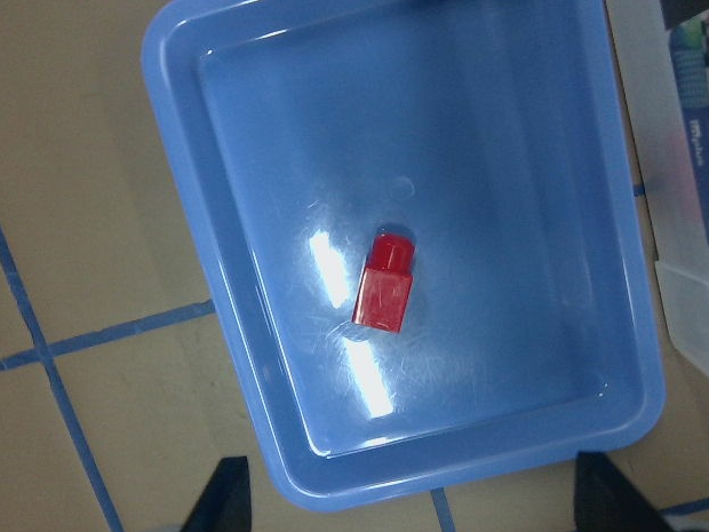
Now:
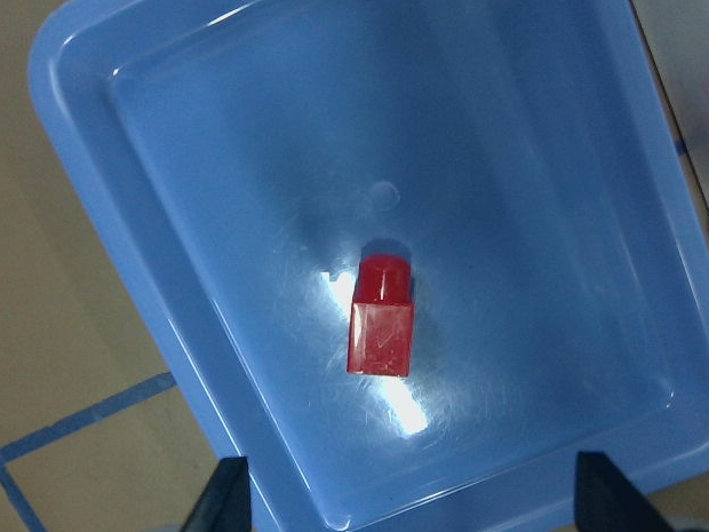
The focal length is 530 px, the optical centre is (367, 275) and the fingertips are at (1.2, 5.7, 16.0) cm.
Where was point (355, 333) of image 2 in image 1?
[363, 292]
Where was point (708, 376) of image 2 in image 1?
[633, 376]
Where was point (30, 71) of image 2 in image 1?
[144, 43]
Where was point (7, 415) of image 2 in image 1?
[63, 317]
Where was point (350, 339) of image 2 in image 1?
[358, 296]
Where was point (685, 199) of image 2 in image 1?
[635, 230]
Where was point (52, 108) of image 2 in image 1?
[156, 75]
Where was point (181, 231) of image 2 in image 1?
[235, 189]
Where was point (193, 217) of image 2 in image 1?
[247, 180]
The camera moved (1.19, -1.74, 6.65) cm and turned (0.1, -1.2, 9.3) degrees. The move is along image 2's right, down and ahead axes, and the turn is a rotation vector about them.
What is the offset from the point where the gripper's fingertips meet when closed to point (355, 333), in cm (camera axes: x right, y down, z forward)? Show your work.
In image 1: (363, 292)
Lens distortion: small
Without the rotation = (363, 292) rotated by (-0.1, 1.2, -9.3) degrees = (377, 292)
Disparity in y = 292 - 333 = -41 px
Pixels from centre = 292 - 275 = 17 px
Depth = (focal length * move down - pixels from centre * move ahead) / disparity = (530 * (-1.74) - 17 * 6.65) / (-41) = (-922.2 - 113.05) / (-41) = -1035.25 / (-41) = 25.2 cm
Right of the camera = (x - centre x) * depth / focal length = (355 - 367) * 25.2 / 530 = -0.6 cm
Down from the camera = (y - centre y) * depth / focal length = (333 - 275) * 25.2 / 530 = 2.8 cm
From the fingertips = (right, down, depth) - fingertips = (-0.6, 2.8, 25.2) - (1.2, 5.7, 16.0) = (-1.8, -2.9, 9.2) cm
Would closing now pinch that exact spot? no
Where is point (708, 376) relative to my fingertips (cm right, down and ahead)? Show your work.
In image 1: (633, 376)
Lens distortion: small
Without the rotation = (633, 376) rotated by (-0.1, 1.2, -9.3) degrees = (660, 332)
Disparity in x = 660 - 708 = -48 px
Pixels from centre = 660 - 367 = 293 px
Depth = (focal length * move right - pixels from centre * move ahead) / disparity = (530 * 1.19 - 293 * 6.65) / (-48) = (630.7 - 1948.45) / (-48) = -1317.75 / (-48) = 27.5 cm
Right of the camera = (x - centre x) * depth / focal length = (708 - 367) * 27.5 / 530 = 17.7 cm
Down from the camera = (y - centre y) * depth / focal length = (376 - 275) * 27.5 / 530 = 5.2 cm
From the fingertips = (right, down, depth) - fingertips = (17.7, 5.2, 27.5) - (1.2, 5.7, 16.0) = (16.5, -0.5, 11.5) cm
Would closing now pinch that exact spot? no
